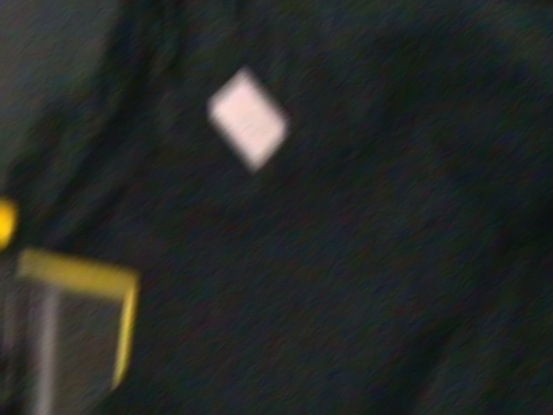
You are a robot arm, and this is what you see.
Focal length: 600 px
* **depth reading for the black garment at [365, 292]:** 33 cm.
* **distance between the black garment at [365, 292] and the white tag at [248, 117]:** 13 cm.
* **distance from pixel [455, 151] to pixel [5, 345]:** 25 cm.
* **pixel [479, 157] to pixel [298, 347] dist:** 14 cm.
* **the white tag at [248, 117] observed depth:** 38 cm.
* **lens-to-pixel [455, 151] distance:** 33 cm.
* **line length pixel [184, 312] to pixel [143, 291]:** 3 cm.
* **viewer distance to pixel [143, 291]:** 37 cm.
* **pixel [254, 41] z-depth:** 39 cm.
